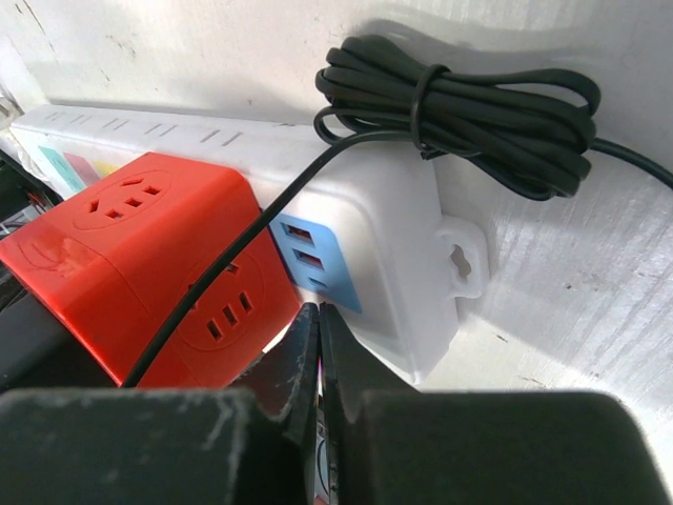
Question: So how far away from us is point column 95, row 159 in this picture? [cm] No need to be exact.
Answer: 21

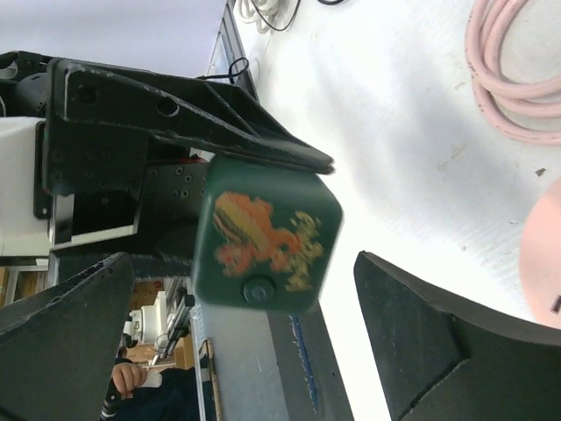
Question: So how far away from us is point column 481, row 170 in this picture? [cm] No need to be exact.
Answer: 24

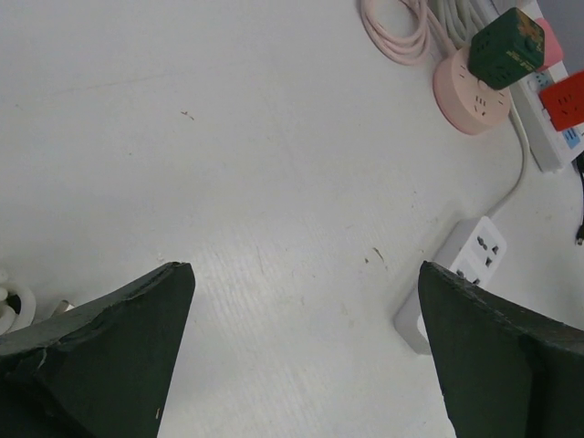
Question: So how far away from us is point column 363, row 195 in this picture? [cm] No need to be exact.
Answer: 39

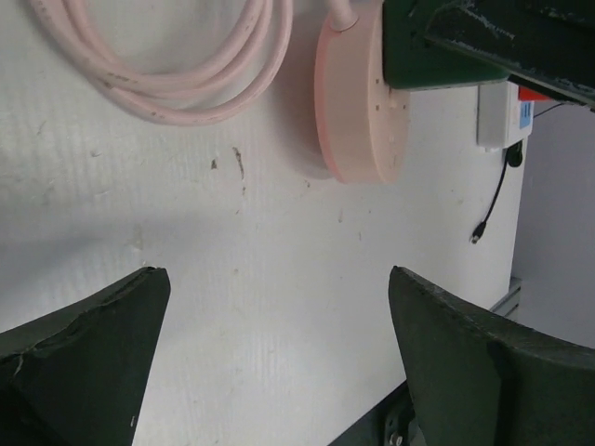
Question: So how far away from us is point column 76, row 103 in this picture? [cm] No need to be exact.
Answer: 15

